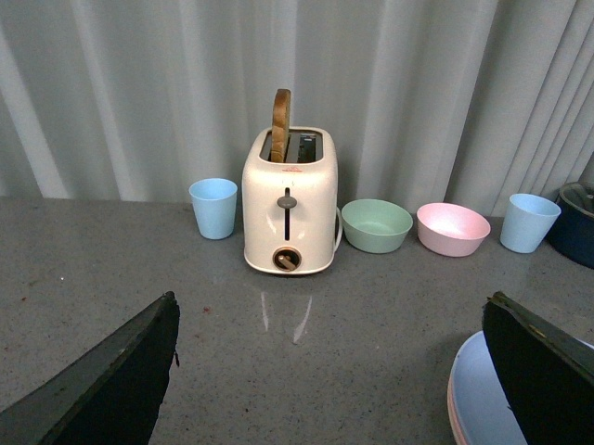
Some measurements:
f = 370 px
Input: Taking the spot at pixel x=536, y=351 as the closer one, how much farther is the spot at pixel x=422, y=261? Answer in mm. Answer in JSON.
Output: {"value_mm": 520}
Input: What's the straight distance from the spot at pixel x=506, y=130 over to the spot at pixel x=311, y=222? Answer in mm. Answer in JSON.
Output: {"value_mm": 389}
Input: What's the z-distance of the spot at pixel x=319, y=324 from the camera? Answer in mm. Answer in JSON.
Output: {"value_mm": 473}
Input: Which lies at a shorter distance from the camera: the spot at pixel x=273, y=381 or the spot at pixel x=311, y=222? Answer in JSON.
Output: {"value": "spot at pixel x=273, y=381"}
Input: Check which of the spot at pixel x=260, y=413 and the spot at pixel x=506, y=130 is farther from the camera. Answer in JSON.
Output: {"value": "spot at pixel x=506, y=130"}
